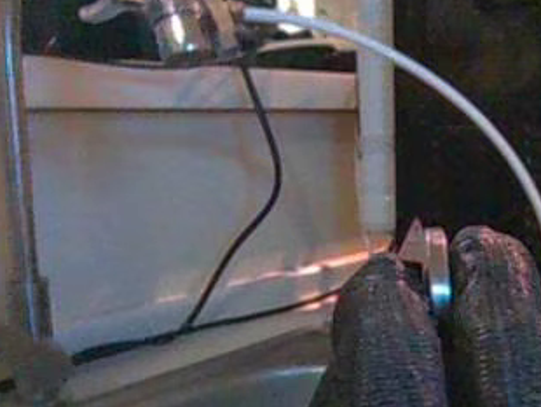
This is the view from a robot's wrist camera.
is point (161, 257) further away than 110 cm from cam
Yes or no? No
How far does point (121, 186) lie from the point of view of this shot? 59.2 cm
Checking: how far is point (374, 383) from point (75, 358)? 53.2 cm
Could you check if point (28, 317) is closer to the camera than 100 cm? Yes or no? Yes
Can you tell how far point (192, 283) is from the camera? 64.5 cm
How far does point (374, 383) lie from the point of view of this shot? 6.7 cm
